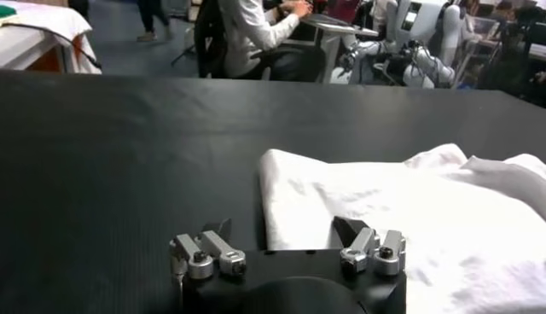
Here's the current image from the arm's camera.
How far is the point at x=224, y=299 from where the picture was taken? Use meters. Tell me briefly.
The point at x=224, y=299 has a depth from the camera of 0.149 m.

